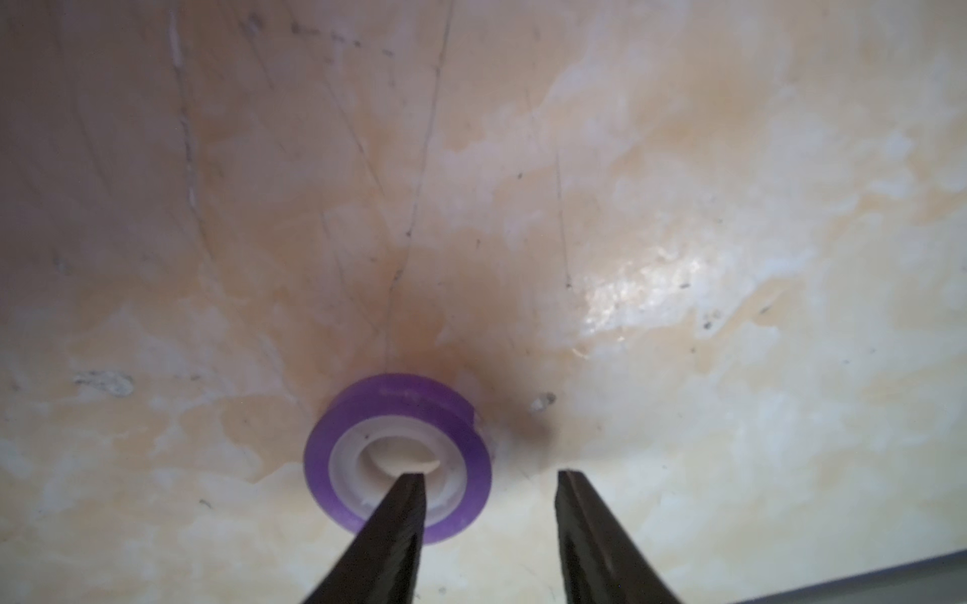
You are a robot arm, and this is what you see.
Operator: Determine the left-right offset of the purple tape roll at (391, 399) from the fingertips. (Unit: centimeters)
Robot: The side-to-side move that centers the gripper on the purple tape roll at (391, 399) is 2.6 centimeters to the left.
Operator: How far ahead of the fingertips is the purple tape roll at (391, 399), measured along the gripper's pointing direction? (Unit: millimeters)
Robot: The forward offset of the purple tape roll at (391, 399) from the gripper's fingertips along the tool axis is 9 millimeters.
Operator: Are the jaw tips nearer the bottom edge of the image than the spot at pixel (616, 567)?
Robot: No.
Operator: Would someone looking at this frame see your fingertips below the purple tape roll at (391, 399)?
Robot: Yes.
